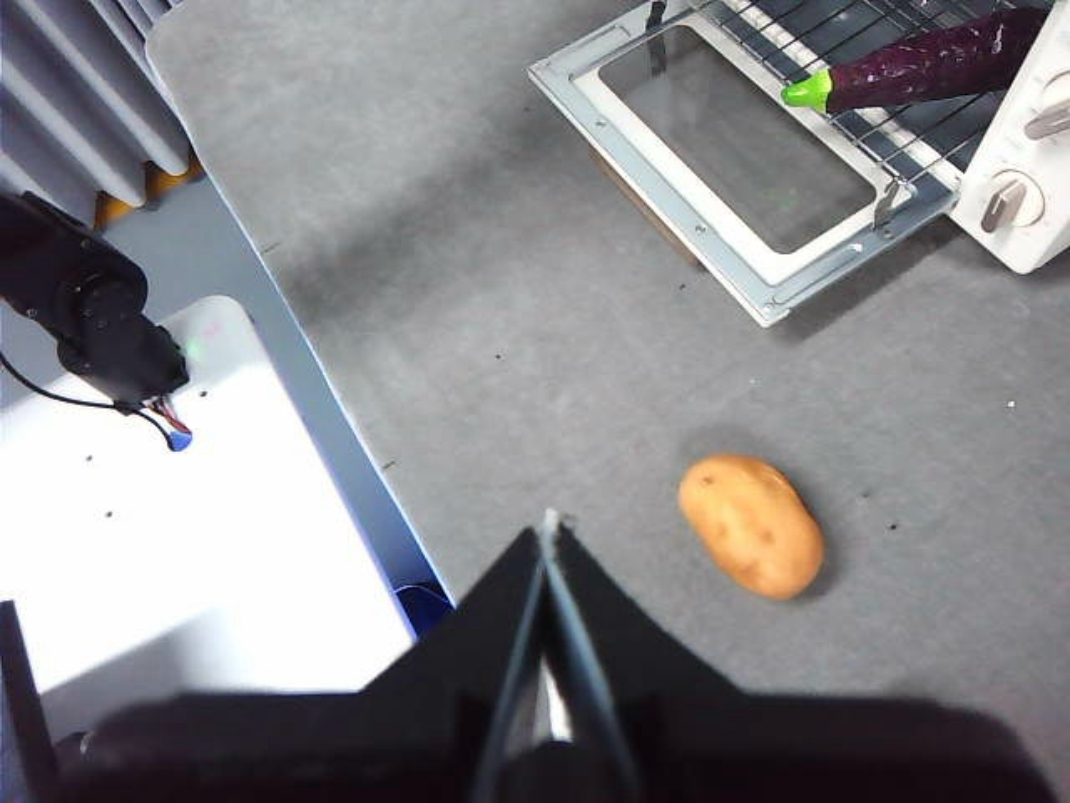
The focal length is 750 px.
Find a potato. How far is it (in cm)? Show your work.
Pixel: (744, 509)
Edge pixels: (708, 456), (799, 591)
Size in the image = sqrt((799 - 708)**2 + (591 - 456)**2) = 163 px
Actual size ~ 9.0 cm
Depth = focal length * actual size / size in the image = 750 * 9.0 / 163 = 41.4 cm
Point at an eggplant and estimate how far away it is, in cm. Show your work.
Pixel: (975, 57)
Edge pixels: (909, 37), (927, 99)
Size in the image = sqrt((927 - 909)**2 + (99 - 37)**2) = 65 px
Actual size ~ 3.9 cm
Depth = focal length * actual size / size in the image = 750 * 3.9 / 65 = 45.0 cm
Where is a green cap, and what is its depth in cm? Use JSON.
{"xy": [808, 92], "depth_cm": 48.6}
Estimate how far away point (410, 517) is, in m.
0.501
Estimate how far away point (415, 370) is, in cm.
54.6
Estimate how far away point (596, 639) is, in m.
0.090
